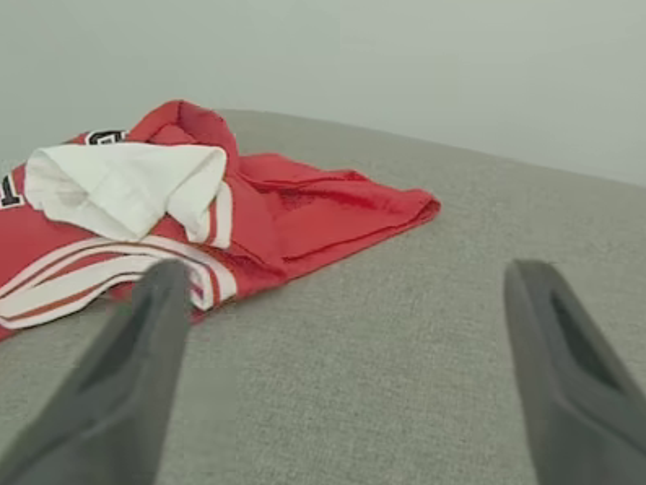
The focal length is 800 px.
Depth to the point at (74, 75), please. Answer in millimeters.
Around 785 millimeters.
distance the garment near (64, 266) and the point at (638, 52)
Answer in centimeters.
That's roughly 49.3 centimeters.
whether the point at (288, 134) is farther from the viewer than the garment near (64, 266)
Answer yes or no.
Yes.
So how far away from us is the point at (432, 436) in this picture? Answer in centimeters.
Maybe 30.7 centimeters.
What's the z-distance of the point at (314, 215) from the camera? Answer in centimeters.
42.5 centimeters.
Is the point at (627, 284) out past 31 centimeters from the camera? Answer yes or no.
Yes.
